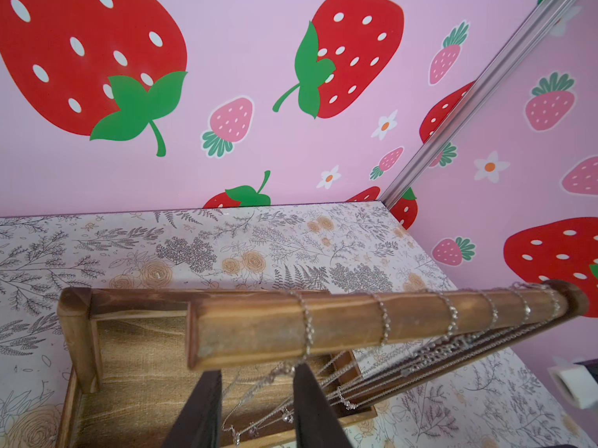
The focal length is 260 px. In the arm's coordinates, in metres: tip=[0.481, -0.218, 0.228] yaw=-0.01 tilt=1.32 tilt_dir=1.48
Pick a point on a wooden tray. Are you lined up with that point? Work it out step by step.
Wooden tray: at (122, 328)
Going straight down, the gripper lands at: (264, 371)
Gap right in the picture ≈ -0.089 m
Gap up in the picture ≈ 0.102 m
Picture right, in the arm's axes = (cos(yaw), sin(yaw)) = (cos(-0.01), sin(-0.01)) = (1.000, -0.010)
Picture up, in the arm's axes = (-sin(yaw), cos(yaw)) = (0.010, 1.000)
Move = gap right × picture right + gap up × picture up = -0.089 × (1.000, -0.010) + 0.102 × (0.010, 1.000) = (-0.088, 0.103) m
New position = tip + move = (0.481, -0.218) + (-0.088, 0.103) = (0.393, -0.115) m
Length of the move = √((-0.088)² + 0.103²) = 0.135 m
Lined up (within 0.02 m)? 0.135 ≥ 0.02, so no
